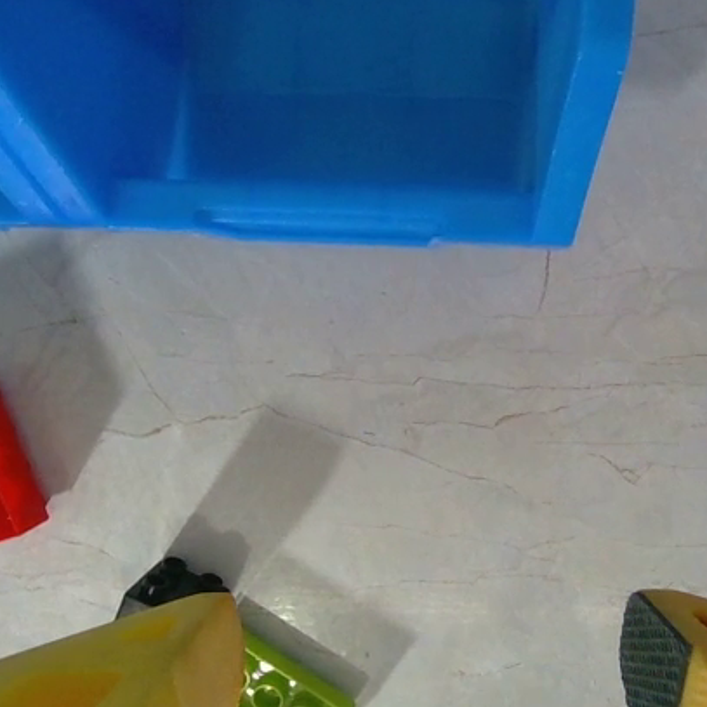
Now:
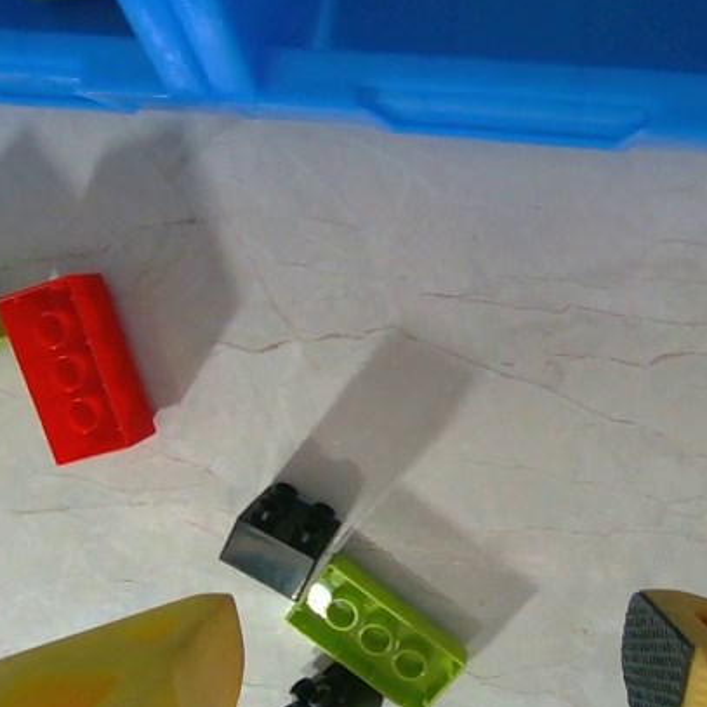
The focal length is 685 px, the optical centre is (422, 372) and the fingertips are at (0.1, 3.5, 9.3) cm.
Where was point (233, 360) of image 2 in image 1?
[120, 445]
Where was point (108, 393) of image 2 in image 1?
out of view
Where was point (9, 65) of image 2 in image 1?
out of view
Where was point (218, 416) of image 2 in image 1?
[108, 498]
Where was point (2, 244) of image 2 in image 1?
out of view
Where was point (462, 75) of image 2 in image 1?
[283, 197]
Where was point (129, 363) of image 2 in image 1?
[19, 455]
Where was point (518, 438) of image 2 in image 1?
[385, 500]
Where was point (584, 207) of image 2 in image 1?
[425, 291]
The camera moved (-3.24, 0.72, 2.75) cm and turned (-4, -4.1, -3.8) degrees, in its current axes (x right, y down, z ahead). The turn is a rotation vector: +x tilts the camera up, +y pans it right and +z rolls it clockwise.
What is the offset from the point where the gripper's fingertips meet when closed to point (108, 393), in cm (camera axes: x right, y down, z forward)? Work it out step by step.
In image 1: out of view, so can't triangulate
Estimated depth ≈ 24.0 cm
Right of the camera = (x − centre x) × depth / focal length = (108 − 422) × 24.0 / 685 = -11.0 cm
Down from the camera = (y − centre y) × depth / focal length = (393 − 372) × 24.0 / 685 = 0.7 cm
From the fingertips = (right, down, depth) − fingertips = (-11.0, 0.7, 24.0) − (0.1, 3.5, 9.3) = (-11.1, -2.8, 14.7) cm
Between the fingers? no
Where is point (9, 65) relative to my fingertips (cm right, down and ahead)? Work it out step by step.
In image 1: out of view, so can't triangulate
Estimated depth ≈ 19.0 cm
Right of the camera ≈ -11.6 cm
Down from the camera ≈ -8.6 cm
From the fingertips = (right, down, depth) − fingertips = (-11.6, -8.6, 19.0) − (0.1, 3.5, 9.3) = (-11.7, -12.1, 9.7) cm
Between the fingers? no
